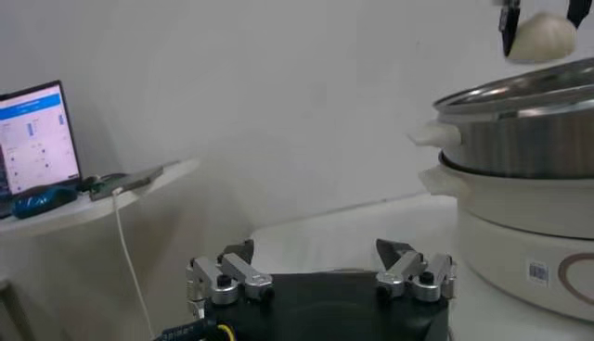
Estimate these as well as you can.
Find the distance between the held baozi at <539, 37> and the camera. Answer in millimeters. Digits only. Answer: 371
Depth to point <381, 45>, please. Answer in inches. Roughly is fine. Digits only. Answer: 25
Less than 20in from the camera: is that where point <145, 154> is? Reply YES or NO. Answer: NO
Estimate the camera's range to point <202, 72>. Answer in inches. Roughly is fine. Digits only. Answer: 28
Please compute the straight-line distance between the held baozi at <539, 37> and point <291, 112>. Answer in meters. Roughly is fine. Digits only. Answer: 0.45
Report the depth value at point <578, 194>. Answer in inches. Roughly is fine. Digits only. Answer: 10
